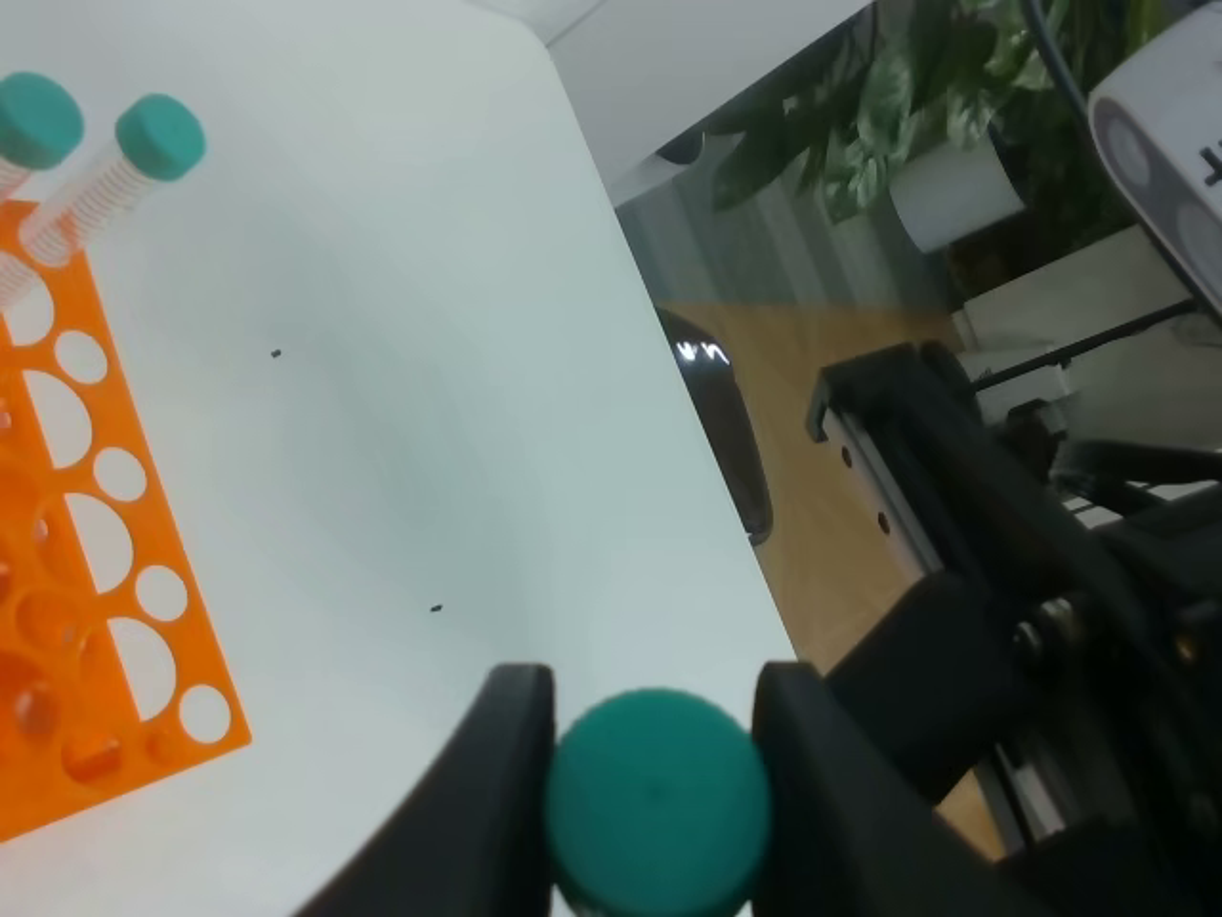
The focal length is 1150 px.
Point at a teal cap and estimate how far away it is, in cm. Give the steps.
Location: (659, 801)
Endpoints: (545, 803), (770, 803)
Apparent size = 770 - 545 = 225 px
True size: about 2.0 cm
Depth = focal length * true size / apparent size = 1150 * 2.0 / 225 = 10.2 cm
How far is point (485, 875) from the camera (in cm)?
8.3
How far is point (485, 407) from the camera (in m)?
0.581
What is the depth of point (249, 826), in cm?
39.9
